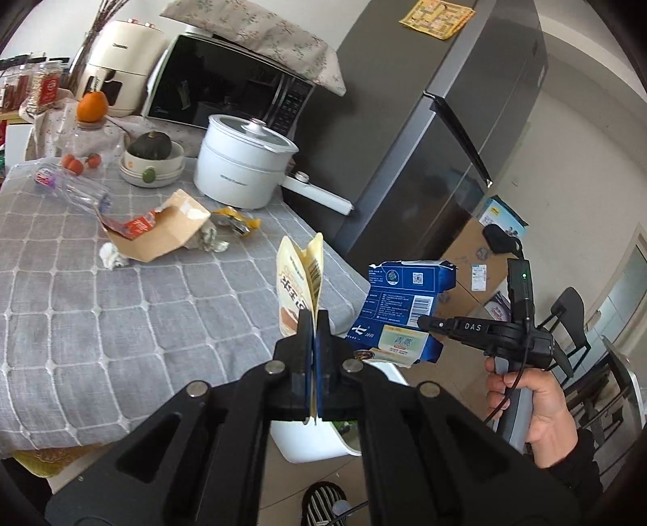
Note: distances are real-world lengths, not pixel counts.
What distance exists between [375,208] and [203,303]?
1.766 feet

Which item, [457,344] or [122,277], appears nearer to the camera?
[122,277]

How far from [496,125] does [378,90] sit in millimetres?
546

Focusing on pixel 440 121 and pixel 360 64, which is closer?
pixel 440 121

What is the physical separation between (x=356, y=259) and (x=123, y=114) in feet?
2.929

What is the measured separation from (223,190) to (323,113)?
591 mm

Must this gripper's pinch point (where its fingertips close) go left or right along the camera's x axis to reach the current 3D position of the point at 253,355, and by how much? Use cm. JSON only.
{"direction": "left", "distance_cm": 7.7}

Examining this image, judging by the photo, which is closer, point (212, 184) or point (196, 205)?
point (196, 205)

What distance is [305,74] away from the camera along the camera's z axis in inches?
23.08

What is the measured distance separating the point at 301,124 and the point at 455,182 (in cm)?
68.5

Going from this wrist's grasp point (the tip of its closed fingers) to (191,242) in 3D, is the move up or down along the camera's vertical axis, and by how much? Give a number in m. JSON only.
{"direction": "up", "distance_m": 0.055}

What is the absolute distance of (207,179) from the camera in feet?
1.675

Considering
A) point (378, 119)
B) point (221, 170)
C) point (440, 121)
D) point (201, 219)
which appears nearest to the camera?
point (201, 219)

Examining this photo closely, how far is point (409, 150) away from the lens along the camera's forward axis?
0.605 meters

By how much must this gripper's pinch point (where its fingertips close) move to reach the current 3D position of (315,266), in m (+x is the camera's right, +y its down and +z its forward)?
(0.001, -0.028, 0.003)

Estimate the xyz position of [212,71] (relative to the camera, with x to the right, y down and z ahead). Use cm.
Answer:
(-26.4, -48.1, 48.2)

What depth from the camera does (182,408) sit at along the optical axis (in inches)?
2.15

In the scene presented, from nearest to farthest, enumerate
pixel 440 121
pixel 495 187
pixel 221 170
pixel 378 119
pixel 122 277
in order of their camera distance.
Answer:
pixel 122 277, pixel 221 170, pixel 440 121, pixel 378 119, pixel 495 187

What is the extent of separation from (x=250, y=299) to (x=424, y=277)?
0.258 meters

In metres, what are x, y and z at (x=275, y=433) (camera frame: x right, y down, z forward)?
(-0.083, 0.397, 0.444)

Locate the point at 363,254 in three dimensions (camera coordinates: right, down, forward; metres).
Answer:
(0.167, -0.001, 0.819)

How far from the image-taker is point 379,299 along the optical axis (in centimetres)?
34.7

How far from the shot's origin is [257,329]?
335 mm

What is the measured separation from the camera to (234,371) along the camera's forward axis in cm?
27.1

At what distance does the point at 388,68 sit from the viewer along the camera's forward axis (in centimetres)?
63.4

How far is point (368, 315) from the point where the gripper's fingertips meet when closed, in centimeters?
23.6

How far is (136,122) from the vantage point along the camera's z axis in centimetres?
49.5
